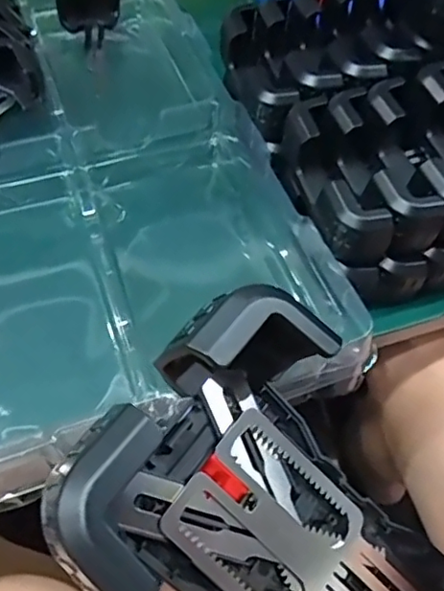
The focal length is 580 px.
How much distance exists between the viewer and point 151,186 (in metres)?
0.383

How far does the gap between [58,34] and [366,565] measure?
0.433m

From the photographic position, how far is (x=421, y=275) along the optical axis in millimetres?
313

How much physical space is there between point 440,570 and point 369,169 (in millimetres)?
222

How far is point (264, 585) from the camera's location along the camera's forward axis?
15.6 cm

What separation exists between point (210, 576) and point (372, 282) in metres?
0.200

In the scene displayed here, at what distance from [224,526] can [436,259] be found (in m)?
0.212

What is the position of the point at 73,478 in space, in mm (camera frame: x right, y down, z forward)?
(-31, 39, 121)

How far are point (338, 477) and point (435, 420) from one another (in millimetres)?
231

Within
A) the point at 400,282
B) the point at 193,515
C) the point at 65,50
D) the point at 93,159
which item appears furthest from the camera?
the point at 65,50

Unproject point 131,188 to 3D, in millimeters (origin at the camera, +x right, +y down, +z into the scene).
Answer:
(-59, -70, 379)

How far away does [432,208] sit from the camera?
28.3 centimetres

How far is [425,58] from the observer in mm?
339

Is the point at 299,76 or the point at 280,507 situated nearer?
the point at 280,507

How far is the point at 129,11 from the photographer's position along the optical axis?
471 millimetres

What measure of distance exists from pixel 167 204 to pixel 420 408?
0.706 ft

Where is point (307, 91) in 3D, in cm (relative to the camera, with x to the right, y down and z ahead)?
(4.8, -11.6, 33.4)

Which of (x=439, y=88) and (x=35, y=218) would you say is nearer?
(x=439, y=88)

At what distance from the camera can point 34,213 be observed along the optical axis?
1.195 feet

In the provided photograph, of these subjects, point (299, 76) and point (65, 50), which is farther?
point (65, 50)

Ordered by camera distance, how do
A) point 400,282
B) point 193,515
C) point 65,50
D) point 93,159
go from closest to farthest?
1. point 193,515
2. point 400,282
3. point 93,159
4. point 65,50

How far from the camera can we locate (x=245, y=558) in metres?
0.156

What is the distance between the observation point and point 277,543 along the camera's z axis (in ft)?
0.527
